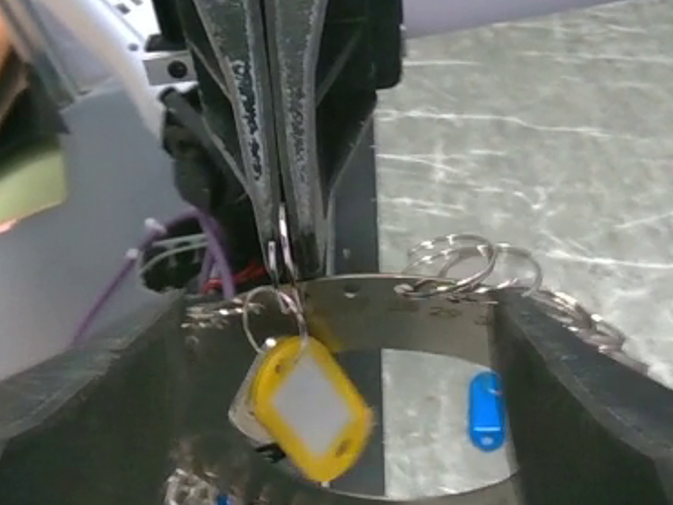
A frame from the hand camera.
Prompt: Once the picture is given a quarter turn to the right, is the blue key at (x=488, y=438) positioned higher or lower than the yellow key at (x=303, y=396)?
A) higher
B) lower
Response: B

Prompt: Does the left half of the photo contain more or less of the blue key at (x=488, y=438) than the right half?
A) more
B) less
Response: B

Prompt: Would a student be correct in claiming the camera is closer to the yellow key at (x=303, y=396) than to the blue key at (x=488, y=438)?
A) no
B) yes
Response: B

